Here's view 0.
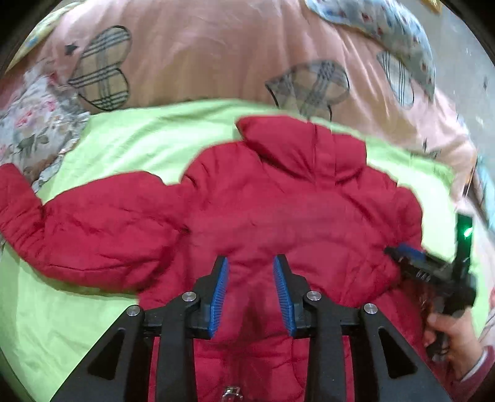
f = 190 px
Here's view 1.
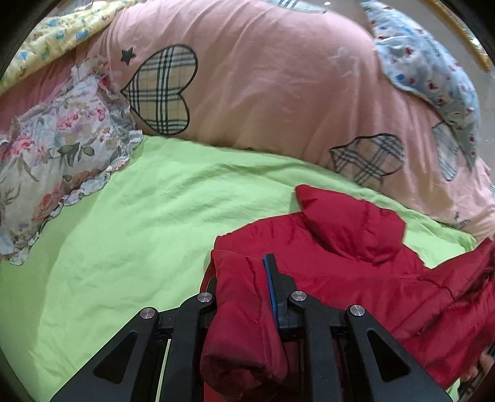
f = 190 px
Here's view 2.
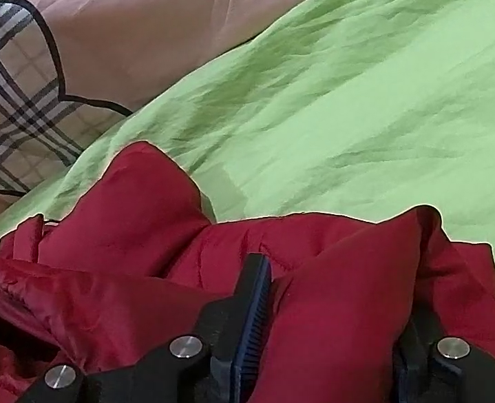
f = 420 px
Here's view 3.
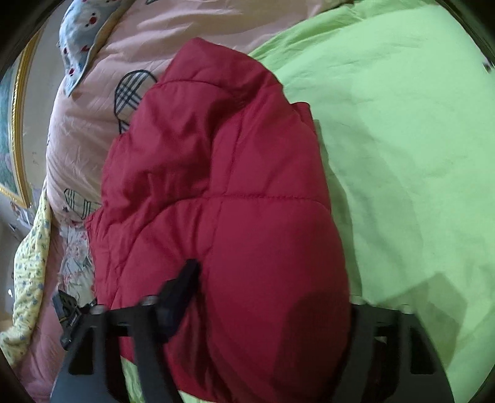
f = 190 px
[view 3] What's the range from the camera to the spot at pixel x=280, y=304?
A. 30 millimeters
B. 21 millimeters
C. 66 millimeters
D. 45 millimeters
C

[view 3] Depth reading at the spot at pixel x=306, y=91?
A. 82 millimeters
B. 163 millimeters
B

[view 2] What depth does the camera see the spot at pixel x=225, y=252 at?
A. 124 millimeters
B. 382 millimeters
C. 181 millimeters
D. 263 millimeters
C

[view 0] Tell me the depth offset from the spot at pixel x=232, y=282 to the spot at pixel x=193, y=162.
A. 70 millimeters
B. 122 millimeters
A

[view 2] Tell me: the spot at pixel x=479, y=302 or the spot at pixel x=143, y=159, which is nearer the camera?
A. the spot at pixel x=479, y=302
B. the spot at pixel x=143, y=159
A

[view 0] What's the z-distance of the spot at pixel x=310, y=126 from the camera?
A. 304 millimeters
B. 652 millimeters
A

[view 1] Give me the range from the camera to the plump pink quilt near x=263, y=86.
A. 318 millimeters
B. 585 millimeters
A

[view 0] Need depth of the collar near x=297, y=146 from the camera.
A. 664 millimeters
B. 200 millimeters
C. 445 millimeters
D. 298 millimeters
D

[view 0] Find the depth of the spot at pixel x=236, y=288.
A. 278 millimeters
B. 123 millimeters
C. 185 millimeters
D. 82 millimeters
C

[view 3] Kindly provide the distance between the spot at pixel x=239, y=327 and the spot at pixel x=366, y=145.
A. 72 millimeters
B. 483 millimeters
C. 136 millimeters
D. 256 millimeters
C

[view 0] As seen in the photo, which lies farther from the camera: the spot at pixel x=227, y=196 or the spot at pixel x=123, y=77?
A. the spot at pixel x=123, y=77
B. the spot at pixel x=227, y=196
A

